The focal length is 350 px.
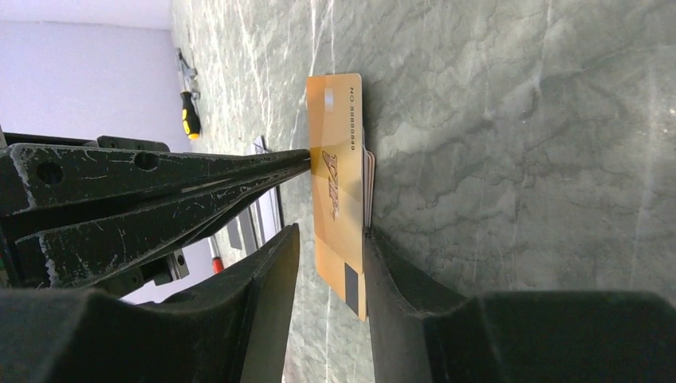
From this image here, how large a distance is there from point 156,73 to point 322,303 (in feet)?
2.52

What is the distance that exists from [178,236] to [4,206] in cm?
5.5

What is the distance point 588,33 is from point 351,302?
0.478 feet

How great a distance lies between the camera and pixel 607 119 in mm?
67

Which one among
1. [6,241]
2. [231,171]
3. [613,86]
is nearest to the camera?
[613,86]

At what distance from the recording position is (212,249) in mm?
661

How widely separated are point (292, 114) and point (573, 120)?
163mm

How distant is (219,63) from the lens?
14.43 inches

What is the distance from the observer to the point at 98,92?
28.54 inches

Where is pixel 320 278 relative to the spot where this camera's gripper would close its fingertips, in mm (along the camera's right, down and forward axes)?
(-9, 37, 67)

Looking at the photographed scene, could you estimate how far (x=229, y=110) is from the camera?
0.36 meters

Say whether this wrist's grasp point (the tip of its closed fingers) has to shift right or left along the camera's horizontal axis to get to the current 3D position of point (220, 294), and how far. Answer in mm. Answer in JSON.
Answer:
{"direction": "left", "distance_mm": 21}

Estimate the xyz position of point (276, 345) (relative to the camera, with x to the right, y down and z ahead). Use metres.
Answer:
(-0.019, 0.043, 0.094)

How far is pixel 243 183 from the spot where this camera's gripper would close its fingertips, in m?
0.05

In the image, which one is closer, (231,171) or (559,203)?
(559,203)

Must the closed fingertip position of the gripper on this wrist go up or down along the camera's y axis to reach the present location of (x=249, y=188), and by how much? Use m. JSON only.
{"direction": "up", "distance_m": 0.019}

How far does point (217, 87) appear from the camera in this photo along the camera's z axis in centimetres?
40.1

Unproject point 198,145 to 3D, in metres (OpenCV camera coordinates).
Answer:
(-0.285, -0.086, 0.673)

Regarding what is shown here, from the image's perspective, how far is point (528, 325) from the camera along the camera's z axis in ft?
0.10

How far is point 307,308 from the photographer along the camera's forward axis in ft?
0.82

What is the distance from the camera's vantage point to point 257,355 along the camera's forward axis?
0.07 m

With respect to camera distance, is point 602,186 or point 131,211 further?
point 131,211

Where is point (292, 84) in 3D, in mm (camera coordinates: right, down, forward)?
(-30, -62, 202)

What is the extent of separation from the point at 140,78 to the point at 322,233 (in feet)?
2.53

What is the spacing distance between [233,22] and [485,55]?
26.5cm

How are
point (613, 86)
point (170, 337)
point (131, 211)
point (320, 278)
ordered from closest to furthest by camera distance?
point (170, 337) < point (613, 86) < point (131, 211) < point (320, 278)

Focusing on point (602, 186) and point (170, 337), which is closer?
point (170, 337)
